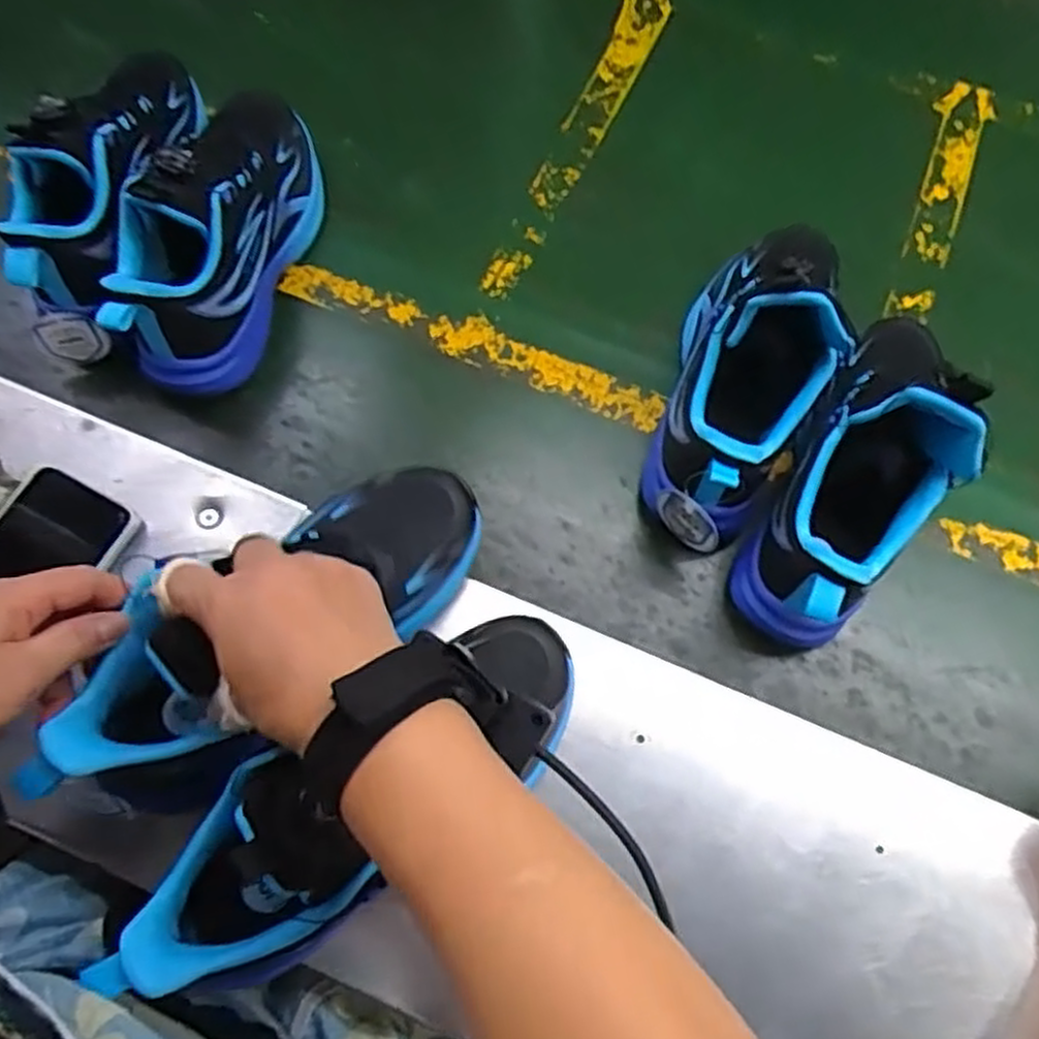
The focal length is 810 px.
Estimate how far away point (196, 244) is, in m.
0.513
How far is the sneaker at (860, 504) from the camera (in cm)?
50.0
